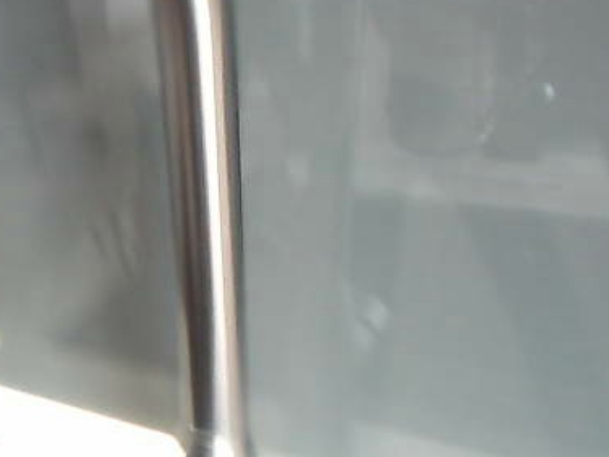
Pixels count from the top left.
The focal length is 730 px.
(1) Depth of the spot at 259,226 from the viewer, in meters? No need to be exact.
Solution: 0.33 meters
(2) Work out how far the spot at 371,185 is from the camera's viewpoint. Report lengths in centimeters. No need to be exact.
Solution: 30 centimeters
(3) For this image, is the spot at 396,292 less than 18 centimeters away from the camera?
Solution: no
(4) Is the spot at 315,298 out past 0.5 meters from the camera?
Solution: no
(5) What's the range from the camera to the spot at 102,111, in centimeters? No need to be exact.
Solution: 33 centimeters
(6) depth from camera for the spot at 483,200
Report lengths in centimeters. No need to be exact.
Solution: 29 centimeters
